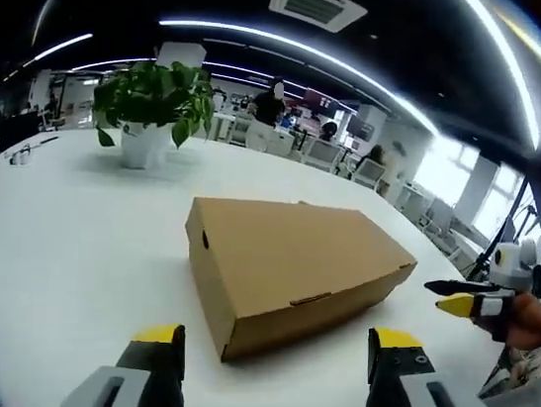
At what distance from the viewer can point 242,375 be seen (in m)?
0.142

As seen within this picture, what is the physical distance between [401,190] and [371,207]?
3475 mm

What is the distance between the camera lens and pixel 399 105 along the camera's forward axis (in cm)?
395.5

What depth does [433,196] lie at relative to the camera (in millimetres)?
3601

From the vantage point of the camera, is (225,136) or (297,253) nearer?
(297,253)

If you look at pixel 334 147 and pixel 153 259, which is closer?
pixel 153 259

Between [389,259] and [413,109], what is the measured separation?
16.694ft

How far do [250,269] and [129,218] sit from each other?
0.264 meters

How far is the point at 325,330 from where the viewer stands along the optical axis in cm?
21.6

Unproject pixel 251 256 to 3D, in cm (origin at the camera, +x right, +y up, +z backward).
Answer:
(-1.6, -4.4, -16.7)

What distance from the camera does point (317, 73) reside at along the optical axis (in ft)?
14.771

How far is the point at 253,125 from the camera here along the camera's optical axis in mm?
2682

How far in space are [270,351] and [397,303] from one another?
26.5cm

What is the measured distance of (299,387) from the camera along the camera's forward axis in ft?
0.461

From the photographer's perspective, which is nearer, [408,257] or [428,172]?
[408,257]

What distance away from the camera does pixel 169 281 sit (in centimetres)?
21.6

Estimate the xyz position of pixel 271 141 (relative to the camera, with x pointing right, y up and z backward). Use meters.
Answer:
(0.010, 0.895, -2.899)

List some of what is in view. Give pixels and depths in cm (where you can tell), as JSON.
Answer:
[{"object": "brown cardboard shoe box", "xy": [293, 261], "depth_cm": 17.8}, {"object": "white table", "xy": [70, 242]}, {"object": "potted green plant", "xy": [149, 108], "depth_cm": 37.3}]
